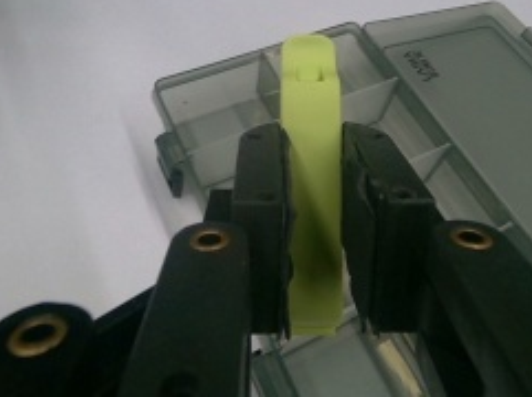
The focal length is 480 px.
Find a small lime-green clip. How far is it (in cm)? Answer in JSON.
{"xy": [310, 111], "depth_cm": 9.0}
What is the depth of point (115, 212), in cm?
25.8
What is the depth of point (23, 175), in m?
0.267
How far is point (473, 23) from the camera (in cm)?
34.9
